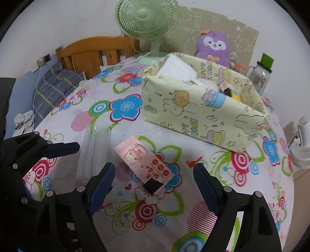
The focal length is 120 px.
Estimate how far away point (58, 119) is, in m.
0.23
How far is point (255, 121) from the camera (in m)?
0.12
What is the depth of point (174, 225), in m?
0.12
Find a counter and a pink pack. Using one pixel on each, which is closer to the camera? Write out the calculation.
Counter: at (174, 213), depth: about 12.9 cm
Pink pack: at (144, 161), depth: about 16.7 cm
Compare the depths: 12.9 < 16.7
Closer to the camera: counter
